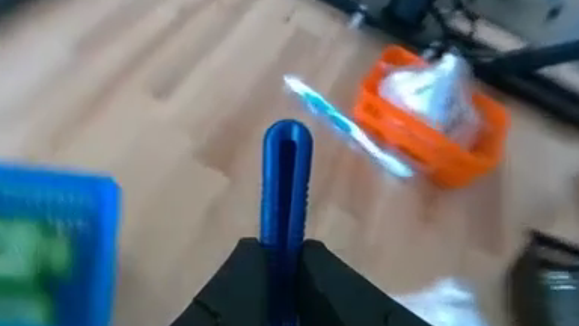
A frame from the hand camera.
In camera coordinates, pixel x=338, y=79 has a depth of 60.3 centimetres.
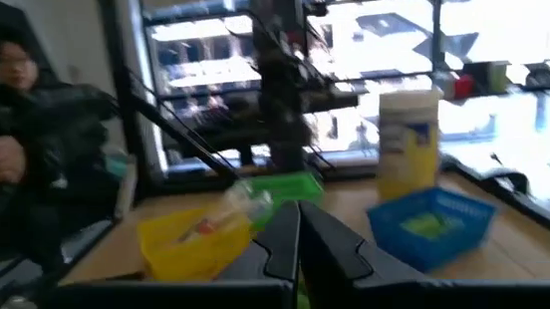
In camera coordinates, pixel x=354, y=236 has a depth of 7.6 centimetres.
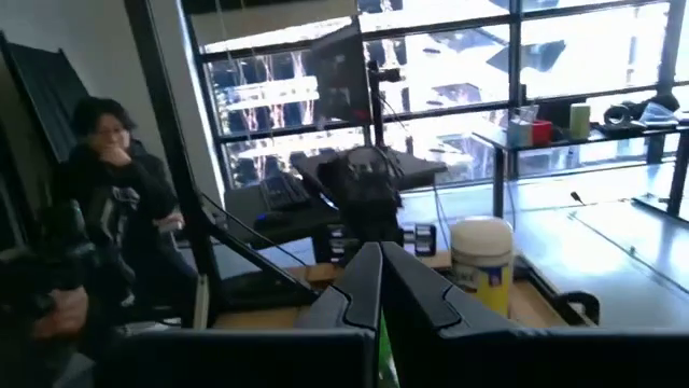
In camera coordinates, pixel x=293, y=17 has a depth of 323.5 centimetres.
